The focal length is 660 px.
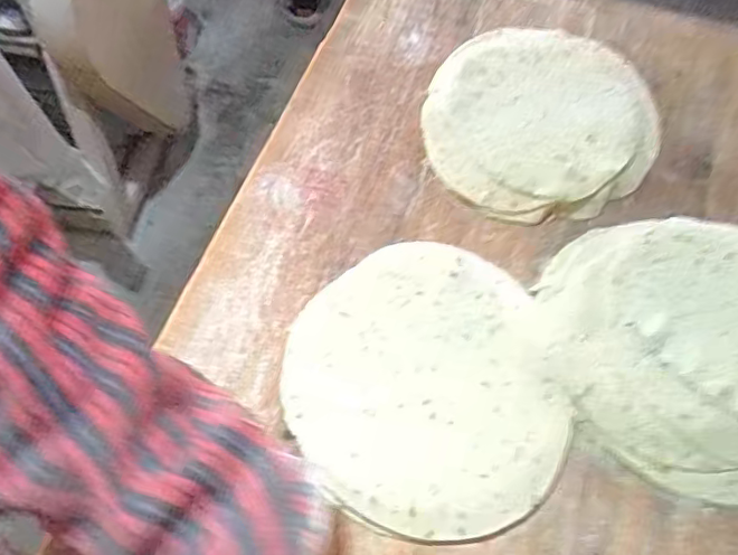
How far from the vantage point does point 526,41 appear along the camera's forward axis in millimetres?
511

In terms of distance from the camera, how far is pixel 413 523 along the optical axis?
0.343 metres

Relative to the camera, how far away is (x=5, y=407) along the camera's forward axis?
0.243m

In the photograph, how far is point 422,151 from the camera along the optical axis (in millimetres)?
470

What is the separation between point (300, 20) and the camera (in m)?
1.827

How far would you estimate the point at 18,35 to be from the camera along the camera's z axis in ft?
3.741

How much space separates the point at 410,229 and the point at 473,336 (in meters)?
0.090

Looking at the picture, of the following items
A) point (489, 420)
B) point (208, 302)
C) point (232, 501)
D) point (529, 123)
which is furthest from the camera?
point (529, 123)

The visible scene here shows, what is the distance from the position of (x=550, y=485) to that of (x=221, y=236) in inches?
9.73

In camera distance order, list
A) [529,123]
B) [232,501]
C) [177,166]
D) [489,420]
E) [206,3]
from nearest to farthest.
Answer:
[232,501] → [489,420] → [529,123] → [177,166] → [206,3]

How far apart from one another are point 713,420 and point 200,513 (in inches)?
10.87

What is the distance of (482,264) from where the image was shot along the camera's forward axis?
0.415 m

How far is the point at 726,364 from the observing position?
1.230ft

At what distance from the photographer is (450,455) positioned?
0.356m

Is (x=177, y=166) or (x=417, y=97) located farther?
(x=177, y=166)

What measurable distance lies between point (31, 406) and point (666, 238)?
14.34 inches

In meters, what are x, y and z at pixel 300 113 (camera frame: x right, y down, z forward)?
(-0.051, -0.121, 0.489)

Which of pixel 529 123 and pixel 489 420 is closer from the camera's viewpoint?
pixel 489 420

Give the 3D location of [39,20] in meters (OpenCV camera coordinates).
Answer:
(-0.564, -0.440, 1.138)

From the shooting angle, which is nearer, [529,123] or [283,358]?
[283,358]

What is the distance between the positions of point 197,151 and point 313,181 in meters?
1.247

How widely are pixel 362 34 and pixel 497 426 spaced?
1.101 ft

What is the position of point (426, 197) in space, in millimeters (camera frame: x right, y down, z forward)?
(39, -55, 455)
